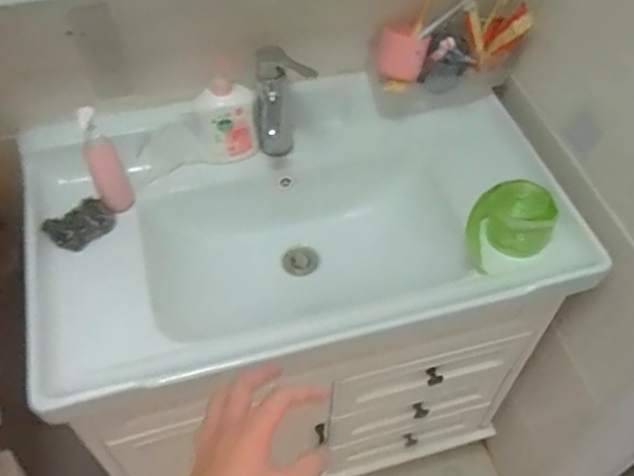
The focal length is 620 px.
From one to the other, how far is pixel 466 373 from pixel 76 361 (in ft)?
2.120

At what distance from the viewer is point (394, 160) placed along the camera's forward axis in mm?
1083

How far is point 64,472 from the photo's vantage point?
110.5cm

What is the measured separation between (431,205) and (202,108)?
16.69 inches

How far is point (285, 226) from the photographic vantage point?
107.2 centimetres

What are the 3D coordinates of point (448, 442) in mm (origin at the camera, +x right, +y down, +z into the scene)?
(290, 450, 1356)

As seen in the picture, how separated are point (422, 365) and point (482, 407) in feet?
1.012

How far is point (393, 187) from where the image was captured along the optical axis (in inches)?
42.81

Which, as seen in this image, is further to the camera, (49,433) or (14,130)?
(49,433)

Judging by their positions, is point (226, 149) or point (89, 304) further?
point (226, 149)

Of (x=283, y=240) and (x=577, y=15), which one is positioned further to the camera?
(x=283, y=240)

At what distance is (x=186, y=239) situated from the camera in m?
1.005

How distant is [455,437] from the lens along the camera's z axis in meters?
1.353

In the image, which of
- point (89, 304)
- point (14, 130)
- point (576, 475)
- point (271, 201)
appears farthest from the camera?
point (576, 475)

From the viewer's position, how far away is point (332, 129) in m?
1.062

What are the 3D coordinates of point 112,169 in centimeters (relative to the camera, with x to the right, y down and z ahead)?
(-30.9, -10.4, 93.1)

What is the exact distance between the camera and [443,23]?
101.6 cm

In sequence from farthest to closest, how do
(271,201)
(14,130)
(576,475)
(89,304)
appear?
1. (576,475)
2. (271,201)
3. (14,130)
4. (89,304)

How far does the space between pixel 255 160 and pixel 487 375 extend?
566 mm

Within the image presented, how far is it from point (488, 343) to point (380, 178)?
1.096 feet

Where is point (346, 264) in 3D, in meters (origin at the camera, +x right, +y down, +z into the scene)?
(0.051, 0.046, 1.079)

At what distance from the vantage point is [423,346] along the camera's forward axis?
95.0 centimetres

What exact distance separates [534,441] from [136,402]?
0.869 meters
